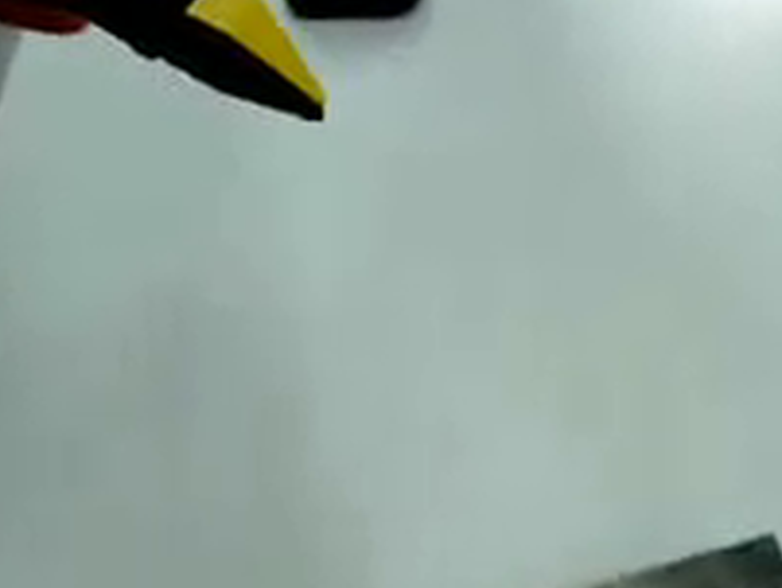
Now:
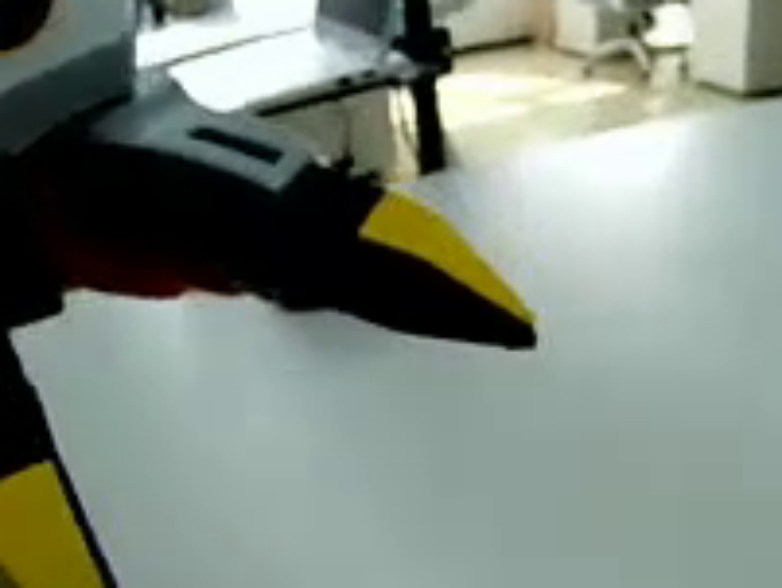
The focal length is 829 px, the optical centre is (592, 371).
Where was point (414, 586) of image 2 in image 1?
[314, 337]
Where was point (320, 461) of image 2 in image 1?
[271, 186]
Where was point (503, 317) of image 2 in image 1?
[290, 85]
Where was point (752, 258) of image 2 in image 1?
out of view
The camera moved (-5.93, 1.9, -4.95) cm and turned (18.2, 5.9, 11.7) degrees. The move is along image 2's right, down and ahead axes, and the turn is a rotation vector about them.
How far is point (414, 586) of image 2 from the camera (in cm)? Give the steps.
In image 1: (314, 337)
Lens distortion: too large to triangulate
Depth: about 35.0 cm
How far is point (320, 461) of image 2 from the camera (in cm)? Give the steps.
In image 1: (271, 186)
Lens distortion: too large to triangulate
Depth: about 42.3 cm
